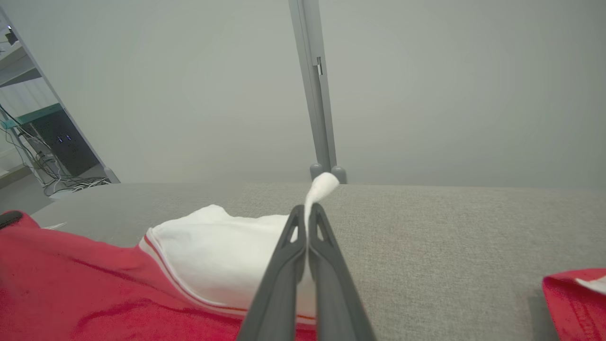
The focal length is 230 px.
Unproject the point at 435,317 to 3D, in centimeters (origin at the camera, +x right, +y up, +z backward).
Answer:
(9.0, -8.6, -15.4)

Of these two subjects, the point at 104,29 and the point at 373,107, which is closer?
the point at 373,107

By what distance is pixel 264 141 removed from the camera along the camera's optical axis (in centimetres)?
68.3

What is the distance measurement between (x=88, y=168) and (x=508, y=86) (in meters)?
2.57

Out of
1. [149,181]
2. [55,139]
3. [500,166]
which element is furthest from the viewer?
[55,139]

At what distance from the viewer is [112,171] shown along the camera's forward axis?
1.04m

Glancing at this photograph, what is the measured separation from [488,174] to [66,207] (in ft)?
2.87

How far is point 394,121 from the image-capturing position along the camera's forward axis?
51.5cm

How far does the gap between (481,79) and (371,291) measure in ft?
1.51

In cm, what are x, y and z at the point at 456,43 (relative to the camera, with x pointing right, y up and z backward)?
(27.2, 25.7, -40.1)

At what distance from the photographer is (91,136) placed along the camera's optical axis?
940 mm

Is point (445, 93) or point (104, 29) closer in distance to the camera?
point (445, 93)

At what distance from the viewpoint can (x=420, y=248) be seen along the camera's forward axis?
207 millimetres

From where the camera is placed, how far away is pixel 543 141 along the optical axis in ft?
1.42

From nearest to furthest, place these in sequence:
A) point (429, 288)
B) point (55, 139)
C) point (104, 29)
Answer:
point (429, 288) → point (104, 29) → point (55, 139)

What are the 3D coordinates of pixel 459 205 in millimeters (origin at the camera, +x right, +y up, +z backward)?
(172, -18, -253)

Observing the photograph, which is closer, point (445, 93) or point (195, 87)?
point (445, 93)

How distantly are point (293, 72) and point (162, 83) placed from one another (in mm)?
416

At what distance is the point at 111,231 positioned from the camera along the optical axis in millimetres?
317

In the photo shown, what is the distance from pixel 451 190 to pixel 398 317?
0.624 feet

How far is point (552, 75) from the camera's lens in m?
0.38

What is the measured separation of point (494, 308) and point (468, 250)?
2.15 inches

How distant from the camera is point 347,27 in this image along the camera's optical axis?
0.45m
